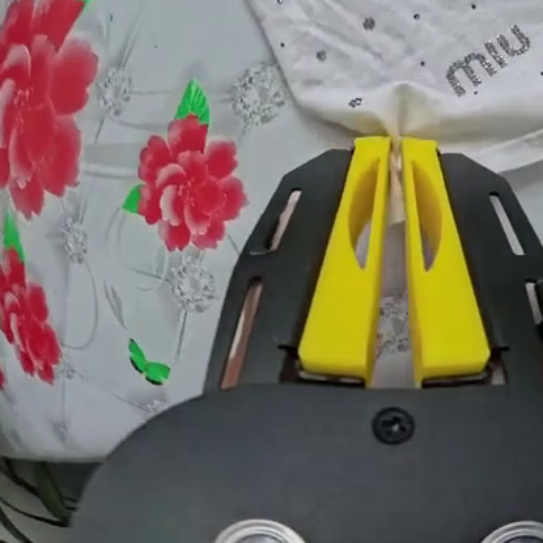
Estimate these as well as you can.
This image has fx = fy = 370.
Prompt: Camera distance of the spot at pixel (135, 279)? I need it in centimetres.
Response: 25.7 centimetres.

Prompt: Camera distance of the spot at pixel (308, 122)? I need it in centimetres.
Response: 18.1 centimetres.

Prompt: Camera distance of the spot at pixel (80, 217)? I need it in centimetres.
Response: 27.1 centimetres.

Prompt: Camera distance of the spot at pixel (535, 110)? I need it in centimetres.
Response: 12.7 centimetres.

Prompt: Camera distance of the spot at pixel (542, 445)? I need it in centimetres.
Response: 4.5 centimetres.

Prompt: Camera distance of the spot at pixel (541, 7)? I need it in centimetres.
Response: 11.4 centimetres.

